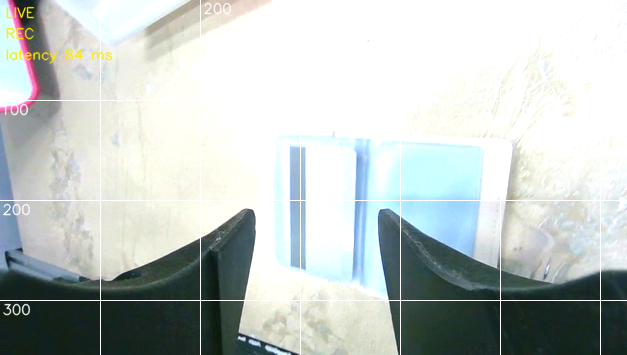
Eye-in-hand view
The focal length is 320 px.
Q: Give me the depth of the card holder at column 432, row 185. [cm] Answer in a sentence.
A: Looking through the camera, the card holder at column 432, row 185 is about 18 cm away.
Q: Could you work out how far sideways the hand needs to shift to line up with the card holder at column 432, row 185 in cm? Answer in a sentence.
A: Measured sideways from the fingers, the position of the card holder at column 432, row 185 is 6 cm right.
